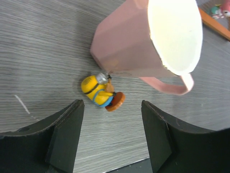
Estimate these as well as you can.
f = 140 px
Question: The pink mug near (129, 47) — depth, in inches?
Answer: 5 inches

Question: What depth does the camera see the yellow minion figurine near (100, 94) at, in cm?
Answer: 17 centimeters

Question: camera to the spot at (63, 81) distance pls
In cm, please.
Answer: 17 centimeters

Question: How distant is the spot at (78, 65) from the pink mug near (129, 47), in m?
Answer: 0.09 meters

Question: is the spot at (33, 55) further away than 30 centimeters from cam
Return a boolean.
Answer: False

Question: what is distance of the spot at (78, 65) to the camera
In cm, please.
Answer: 18 centimeters

